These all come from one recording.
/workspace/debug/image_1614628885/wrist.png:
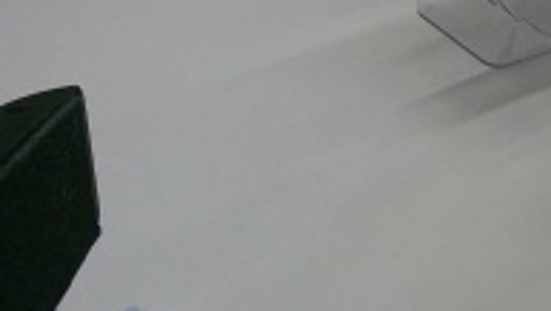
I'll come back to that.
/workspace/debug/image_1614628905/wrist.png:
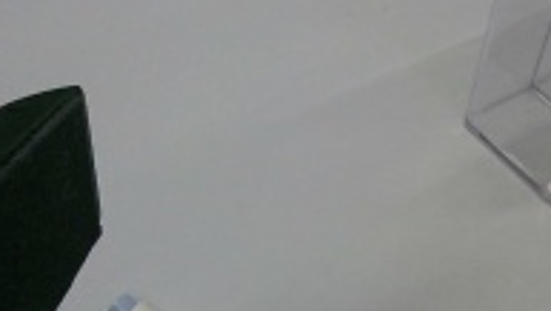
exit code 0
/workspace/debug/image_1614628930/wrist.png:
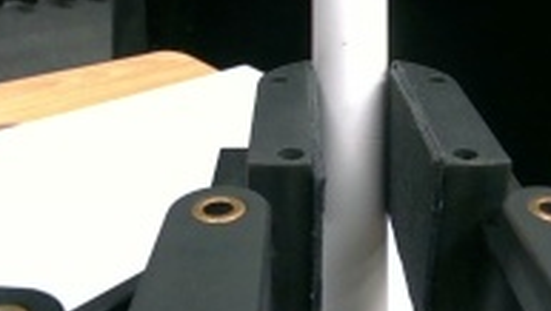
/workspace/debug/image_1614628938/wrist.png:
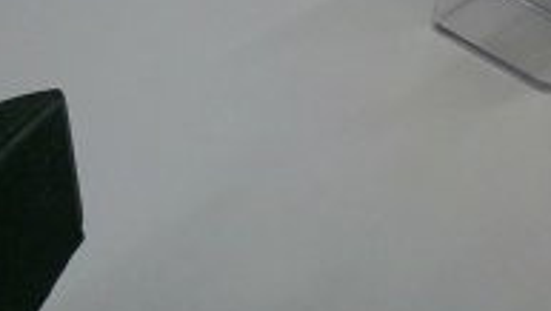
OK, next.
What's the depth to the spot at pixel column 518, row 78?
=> 9.0 inches
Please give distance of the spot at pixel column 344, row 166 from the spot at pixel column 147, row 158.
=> 2.6 inches
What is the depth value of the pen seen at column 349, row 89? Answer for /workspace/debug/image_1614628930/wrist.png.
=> 3.8 inches
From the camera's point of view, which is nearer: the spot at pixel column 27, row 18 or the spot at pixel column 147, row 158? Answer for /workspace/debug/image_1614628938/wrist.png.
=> the spot at pixel column 147, row 158
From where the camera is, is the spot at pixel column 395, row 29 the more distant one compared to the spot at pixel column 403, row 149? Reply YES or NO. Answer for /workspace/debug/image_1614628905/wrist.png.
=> YES
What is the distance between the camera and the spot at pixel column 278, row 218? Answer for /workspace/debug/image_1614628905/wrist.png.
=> 9.5 inches
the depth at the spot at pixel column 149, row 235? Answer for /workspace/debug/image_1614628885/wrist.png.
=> 10.3 inches
